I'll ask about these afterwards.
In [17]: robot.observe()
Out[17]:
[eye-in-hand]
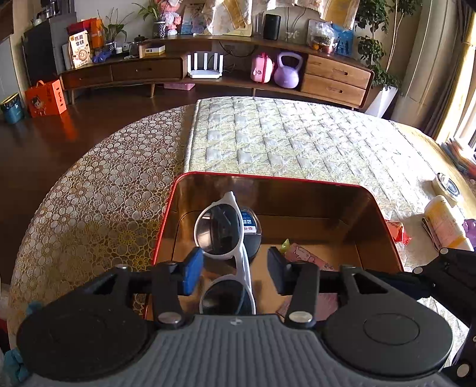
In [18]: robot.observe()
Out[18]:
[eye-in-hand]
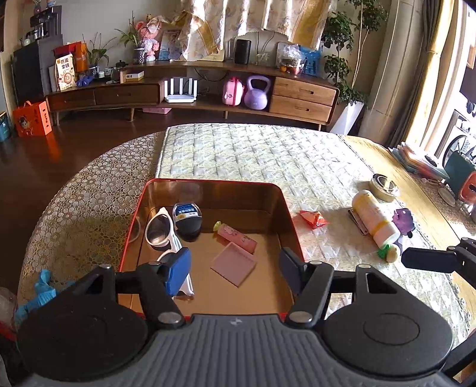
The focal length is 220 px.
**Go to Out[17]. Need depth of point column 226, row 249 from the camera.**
It's roughly 15.0cm from the lens.

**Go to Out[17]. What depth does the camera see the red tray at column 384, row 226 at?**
It's about 16.3cm away.

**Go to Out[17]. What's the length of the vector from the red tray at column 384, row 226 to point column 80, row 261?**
approx 29.2cm

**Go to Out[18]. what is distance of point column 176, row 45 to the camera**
It's 147.6cm away.

